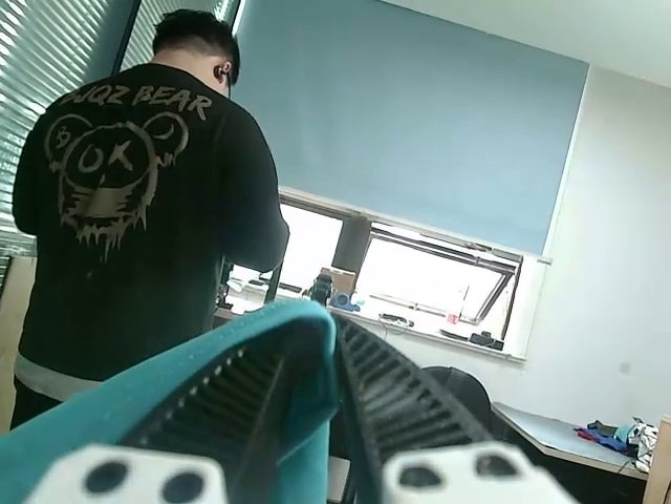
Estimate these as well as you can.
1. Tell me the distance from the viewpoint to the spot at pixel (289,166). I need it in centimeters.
244.6 cm
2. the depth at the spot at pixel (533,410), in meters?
2.529 m
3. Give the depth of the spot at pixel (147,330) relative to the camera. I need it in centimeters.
77.6 cm
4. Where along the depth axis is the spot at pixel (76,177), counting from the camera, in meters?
0.770 m
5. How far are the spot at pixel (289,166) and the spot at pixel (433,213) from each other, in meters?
0.787 m
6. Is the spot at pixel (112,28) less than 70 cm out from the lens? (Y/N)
N
